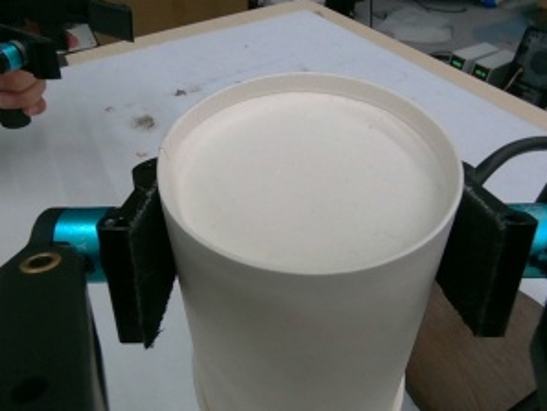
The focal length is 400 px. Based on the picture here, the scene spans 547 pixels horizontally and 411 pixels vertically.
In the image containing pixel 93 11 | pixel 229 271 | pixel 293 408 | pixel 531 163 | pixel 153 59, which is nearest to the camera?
pixel 229 271

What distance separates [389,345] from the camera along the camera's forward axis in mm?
84

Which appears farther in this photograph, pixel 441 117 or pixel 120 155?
pixel 441 117

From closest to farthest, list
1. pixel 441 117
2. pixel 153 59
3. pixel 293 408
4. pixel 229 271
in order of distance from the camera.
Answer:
pixel 229 271 < pixel 293 408 < pixel 441 117 < pixel 153 59

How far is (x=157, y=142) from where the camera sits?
387 mm

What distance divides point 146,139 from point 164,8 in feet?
5.278

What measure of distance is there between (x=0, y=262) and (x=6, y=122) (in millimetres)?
119

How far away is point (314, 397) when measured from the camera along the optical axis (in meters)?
0.087

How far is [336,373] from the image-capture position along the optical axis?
0.271ft

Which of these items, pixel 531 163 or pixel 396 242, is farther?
pixel 531 163

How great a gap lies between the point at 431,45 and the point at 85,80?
2048mm

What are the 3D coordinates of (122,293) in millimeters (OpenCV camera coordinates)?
(-30, 18, 79)

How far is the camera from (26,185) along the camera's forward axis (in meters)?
0.344

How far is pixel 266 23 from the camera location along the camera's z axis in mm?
604

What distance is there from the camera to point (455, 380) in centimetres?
22.0

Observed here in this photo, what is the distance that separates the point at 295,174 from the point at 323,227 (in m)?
0.014

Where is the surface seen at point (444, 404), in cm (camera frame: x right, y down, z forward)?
(9.0, 10.5, 21.1)

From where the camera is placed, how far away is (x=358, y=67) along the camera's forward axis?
0.504 meters

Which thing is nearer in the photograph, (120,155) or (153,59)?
(120,155)

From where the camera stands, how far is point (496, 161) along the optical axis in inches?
6.57

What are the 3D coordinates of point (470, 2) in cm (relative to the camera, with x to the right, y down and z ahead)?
(125.8, -129.5, 255.5)

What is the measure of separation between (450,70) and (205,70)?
30.5 cm

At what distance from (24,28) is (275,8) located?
0.445m
